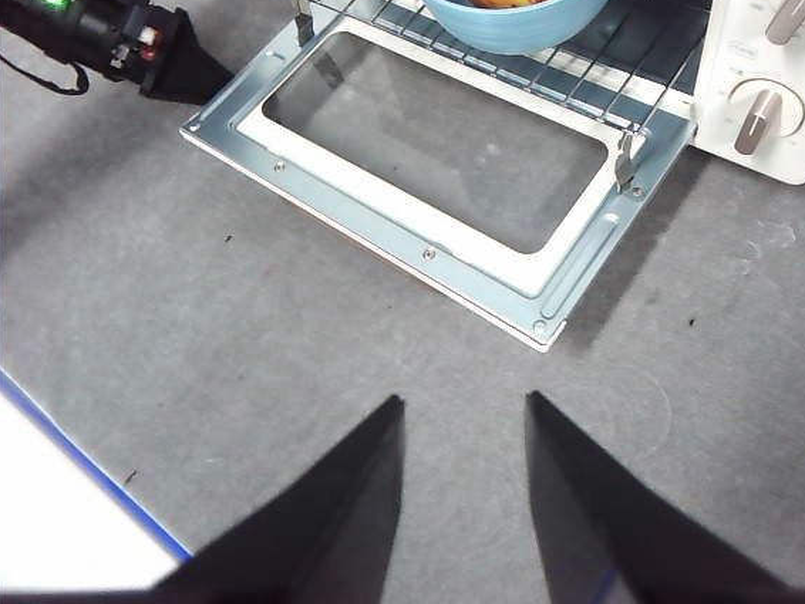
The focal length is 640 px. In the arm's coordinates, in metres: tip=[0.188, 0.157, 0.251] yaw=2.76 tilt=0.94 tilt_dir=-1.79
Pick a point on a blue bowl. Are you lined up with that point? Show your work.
Blue bowl: at (528, 29)
Where the gripper would land if lowered straight down: (561, 561)
Gap right in the image ~ 0.010 m (as if seen from straight overhead; perspective puts the point's pixel left of the landing spot)
Gap up in the image ~ 0.224 m
Image right, in the arm's axes = (cos(yaw), sin(yaw)) = (cos(2.76), sin(2.76)) = (-0.928, 0.372)
Image up, in the arm's axes = (-sin(yaw), cos(yaw)) = (-0.372, -0.928)
Move = gap right * image right + gap up * image up = 0.010 * (-0.928, 0.372) + 0.224 * (-0.372, -0.928) = (-0.093, -0.204) m
Target = tip + move = (0.188, 0.157) + (-0.093, -0.204) = (0.095, -0.047) m
Distance to move = sqrt((-0.093)**2 + (-0.204)**2) = 0.224 m
Lined up (within 0.02 m)? 0.224 >= 0.02, so no
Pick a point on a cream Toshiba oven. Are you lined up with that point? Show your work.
Cream Toshiba oven: at (497, 174)
Where the gripper would land if lowered straight down: (561, 561)
Gap right in the image ~ -0.025 m
Gap up in the image ~ 0.234 m
Image right, in the arm's axes = (cos(yaw), sin(yaw)) = (cos(2.76), sin(2.76)) = (-0.928, 0.372)
Image up, in the arm's axes = (-sin(yaw), cos(yaw)) = (-0.372, -0.928)
Move = gap right * image right + gap up * image up = -0.025 * (-0.928, 0.372) + 0.234 * (-0.372, -0.928) = (-0.064, -0.226) m
Target = tip + move = (0.188, 0.157) + (-0.064, -0.226) = (0.124, -0.069) m
Distance to move = sqrt((-0.064)**2 + (-0.226)**2) = 0.235 m
Lined up (within 0.02 m)? 0.235 >= 0.02, so no
